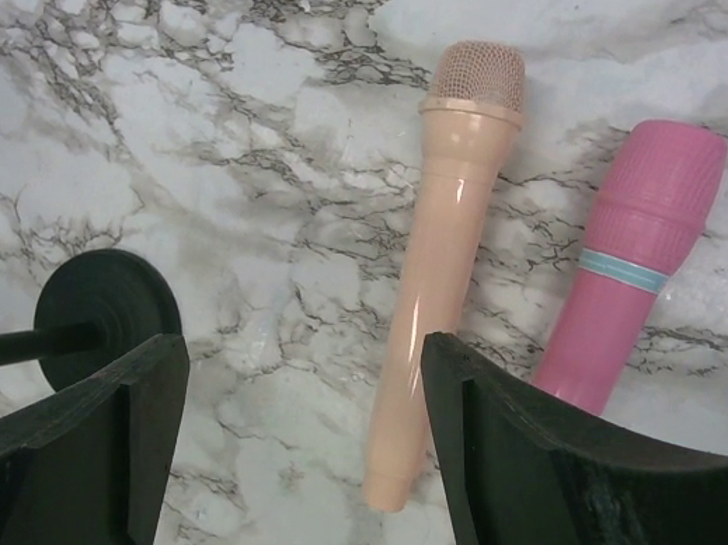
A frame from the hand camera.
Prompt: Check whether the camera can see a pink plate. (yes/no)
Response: no

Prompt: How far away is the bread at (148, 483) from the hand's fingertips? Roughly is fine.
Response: I don't see any bread in this image.

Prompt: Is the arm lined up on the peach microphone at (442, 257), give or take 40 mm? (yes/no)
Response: no

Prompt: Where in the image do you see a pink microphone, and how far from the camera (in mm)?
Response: (638, 271), 228 mm

